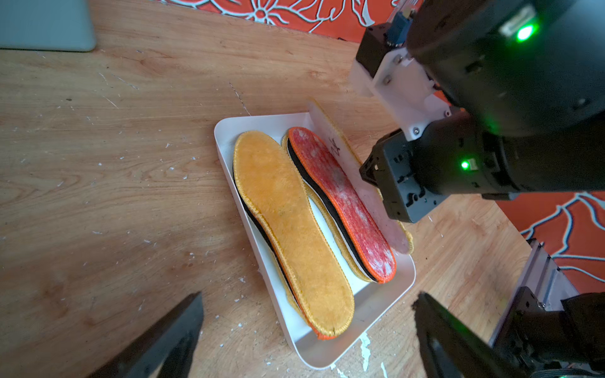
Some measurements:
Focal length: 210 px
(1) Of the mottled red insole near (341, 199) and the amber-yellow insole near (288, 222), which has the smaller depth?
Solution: the amber-yellow insole
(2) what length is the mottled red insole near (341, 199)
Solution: about 0.237 meters
